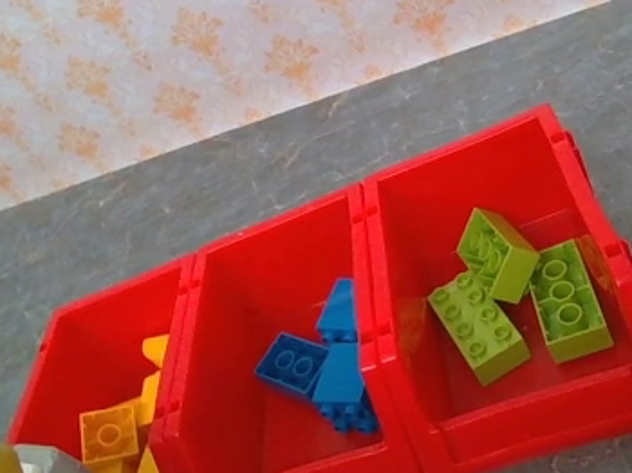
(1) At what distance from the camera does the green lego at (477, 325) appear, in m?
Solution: ~0.389 meters
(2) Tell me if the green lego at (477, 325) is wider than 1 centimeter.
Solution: yes
